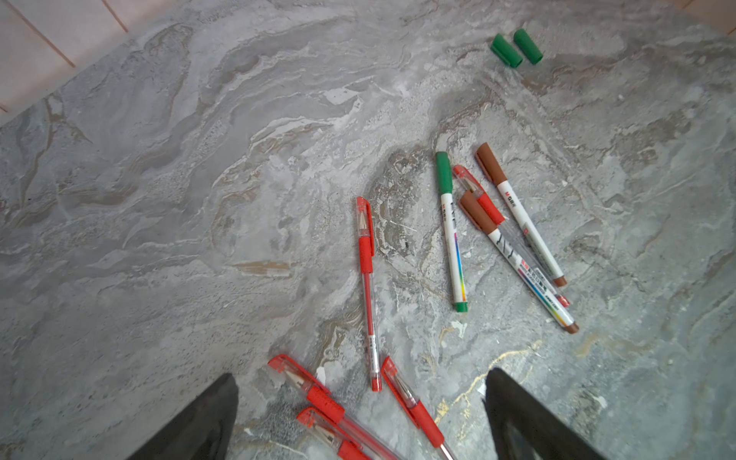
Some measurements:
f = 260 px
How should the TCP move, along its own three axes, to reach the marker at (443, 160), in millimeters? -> 78 millimeters right; 37 millimeters up; 187 millimeters forward
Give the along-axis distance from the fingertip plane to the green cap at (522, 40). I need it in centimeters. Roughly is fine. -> 30 centimeters
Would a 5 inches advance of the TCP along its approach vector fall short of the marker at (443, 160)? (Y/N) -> Y
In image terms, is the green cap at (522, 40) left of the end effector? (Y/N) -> N
